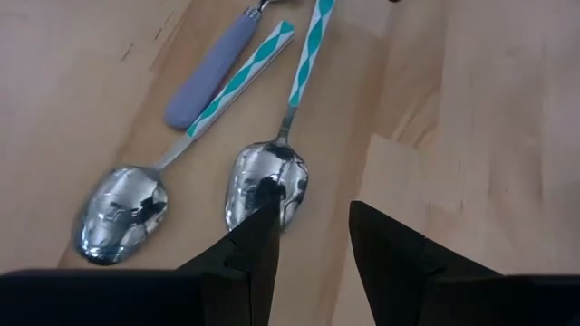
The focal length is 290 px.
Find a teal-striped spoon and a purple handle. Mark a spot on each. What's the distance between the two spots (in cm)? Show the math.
Teal-striped spoon: at (268, 177), depth ≈ 15.5 cm
Purple handle: at (190, 100), depth ≈ 16.7 cm
Offset in the image plane ≈ 6.3 cm
Depth offset = 16.7 - 15.5 = 1.2 cm
Distance = √(offset in the image plane² + depth offset²) = √(6.3² + 1.2²) = 6.4 cm
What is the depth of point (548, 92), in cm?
24.0
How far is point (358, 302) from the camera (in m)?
0.162
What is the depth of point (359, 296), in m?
0.163
